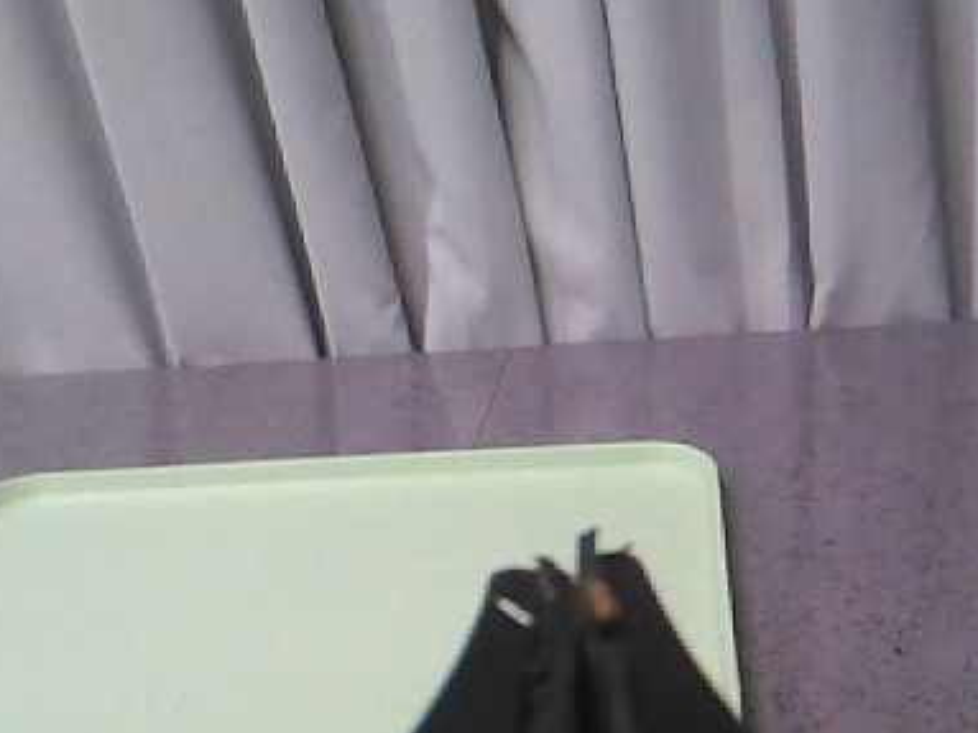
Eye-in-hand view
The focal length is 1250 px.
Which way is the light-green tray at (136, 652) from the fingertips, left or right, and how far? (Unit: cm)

16.8 cm to the left or so.

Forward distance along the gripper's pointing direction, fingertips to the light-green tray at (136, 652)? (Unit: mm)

324 mm along the approach axis.

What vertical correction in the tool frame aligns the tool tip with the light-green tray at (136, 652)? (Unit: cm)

Shift 23.1 cm down.

